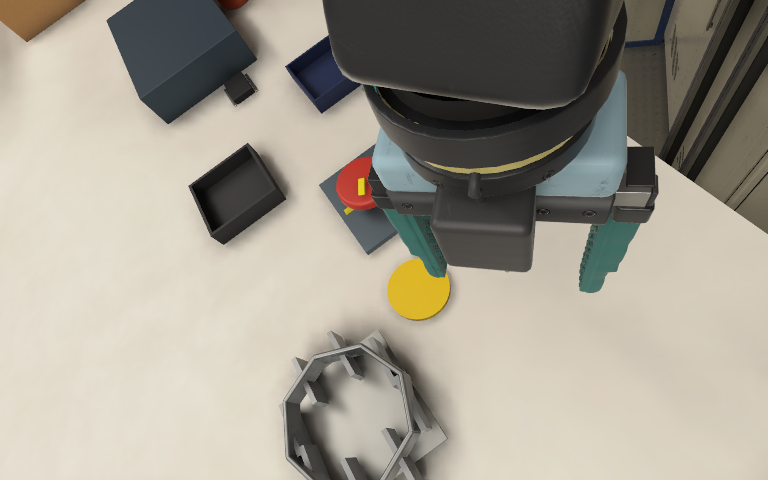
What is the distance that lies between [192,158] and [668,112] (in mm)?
1182

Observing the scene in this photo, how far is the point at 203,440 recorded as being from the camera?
1.458 feet

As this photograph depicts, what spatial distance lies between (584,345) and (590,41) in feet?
1.16

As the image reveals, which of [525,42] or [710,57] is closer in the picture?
[525,42]

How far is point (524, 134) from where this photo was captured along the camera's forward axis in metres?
0.10

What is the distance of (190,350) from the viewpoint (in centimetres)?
49.6

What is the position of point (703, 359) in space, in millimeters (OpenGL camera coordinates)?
(259, -97, -346)

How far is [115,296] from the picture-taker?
56.7 centimetres

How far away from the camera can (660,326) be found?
36.5 cm

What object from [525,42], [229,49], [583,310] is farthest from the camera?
[229,49]

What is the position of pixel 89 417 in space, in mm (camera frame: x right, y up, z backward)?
(-345, -208, -498)

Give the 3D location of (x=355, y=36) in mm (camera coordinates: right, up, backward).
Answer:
(-7, 49, -102)

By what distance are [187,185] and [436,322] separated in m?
0.42

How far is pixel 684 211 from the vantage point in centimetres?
39.8

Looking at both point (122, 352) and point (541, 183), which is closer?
point (541, 183)

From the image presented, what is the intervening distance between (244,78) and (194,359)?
42.7cm

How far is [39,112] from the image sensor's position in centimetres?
83.3

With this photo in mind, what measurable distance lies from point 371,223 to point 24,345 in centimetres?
51.0

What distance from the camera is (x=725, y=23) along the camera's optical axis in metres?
0.72

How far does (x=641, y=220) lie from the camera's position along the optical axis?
6.34 inches

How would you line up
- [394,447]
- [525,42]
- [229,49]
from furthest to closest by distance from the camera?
[229,49] > [394,447] > [525,42]

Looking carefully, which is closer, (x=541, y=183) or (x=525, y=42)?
(x=525, y=42)

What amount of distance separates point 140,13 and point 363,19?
85.7 cm
